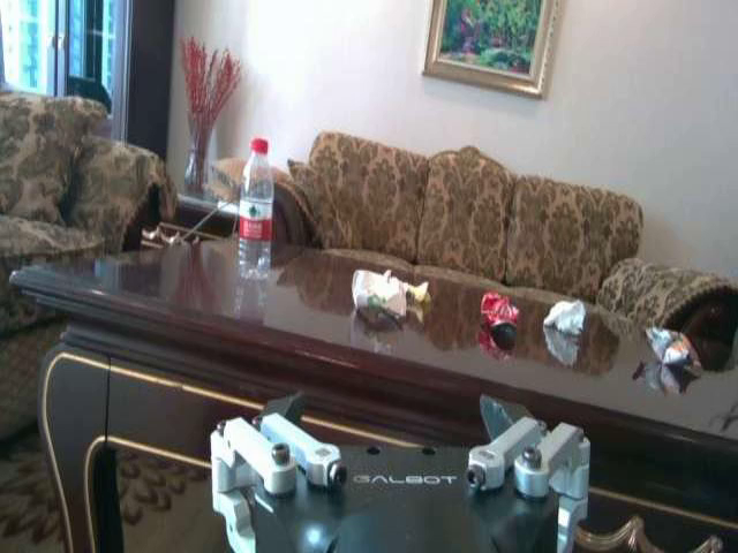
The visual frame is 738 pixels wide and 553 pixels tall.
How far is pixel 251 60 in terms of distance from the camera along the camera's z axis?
2.613 metres

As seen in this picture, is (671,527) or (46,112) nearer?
(671,527)

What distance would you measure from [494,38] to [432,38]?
40.0 centimetres

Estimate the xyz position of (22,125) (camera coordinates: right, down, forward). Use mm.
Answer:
(-1124, -370, 1187)

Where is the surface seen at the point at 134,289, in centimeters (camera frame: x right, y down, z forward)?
(-36.6, 1.2, 56.6)

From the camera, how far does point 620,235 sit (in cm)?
216.7

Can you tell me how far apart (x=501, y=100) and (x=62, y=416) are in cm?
256.3

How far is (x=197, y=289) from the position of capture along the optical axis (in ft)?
2.049

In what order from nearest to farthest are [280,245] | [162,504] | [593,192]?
[162,504], [280,245], [593,192]

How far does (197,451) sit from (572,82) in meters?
2.701

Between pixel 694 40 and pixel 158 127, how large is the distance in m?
3.556

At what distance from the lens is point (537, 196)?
223.1cm

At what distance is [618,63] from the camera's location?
7.871 feet

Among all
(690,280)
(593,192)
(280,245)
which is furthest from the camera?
(593,192)

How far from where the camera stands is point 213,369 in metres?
0.571

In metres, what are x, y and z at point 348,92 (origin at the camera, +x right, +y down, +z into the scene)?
(-0.177, -0.971, 2.579)

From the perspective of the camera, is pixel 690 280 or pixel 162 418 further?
pixel 690 280

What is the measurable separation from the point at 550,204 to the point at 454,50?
1000 mm

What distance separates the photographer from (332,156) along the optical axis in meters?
2.323

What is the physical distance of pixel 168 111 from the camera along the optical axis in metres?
2.694

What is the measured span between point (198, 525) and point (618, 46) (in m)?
2.949

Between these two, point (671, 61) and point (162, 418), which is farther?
point (671, 61)

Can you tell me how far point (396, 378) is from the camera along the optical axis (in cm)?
51.7
